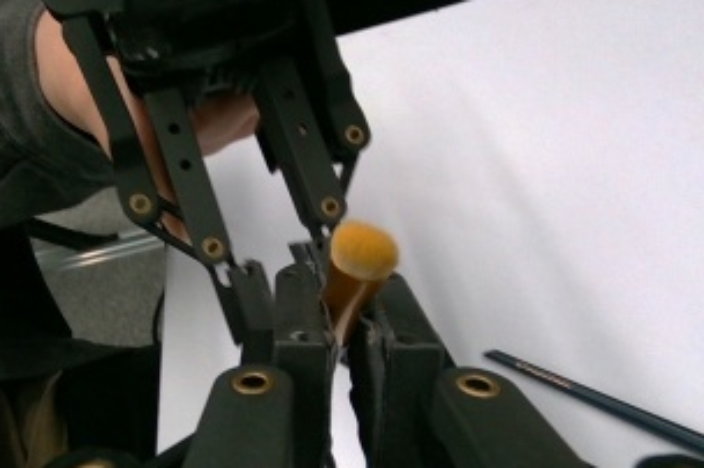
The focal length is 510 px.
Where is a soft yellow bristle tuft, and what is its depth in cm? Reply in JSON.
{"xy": [364, 246], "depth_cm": 8.3}
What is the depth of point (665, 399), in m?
0.213
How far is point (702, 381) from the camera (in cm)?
21.4
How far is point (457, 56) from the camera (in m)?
0.407
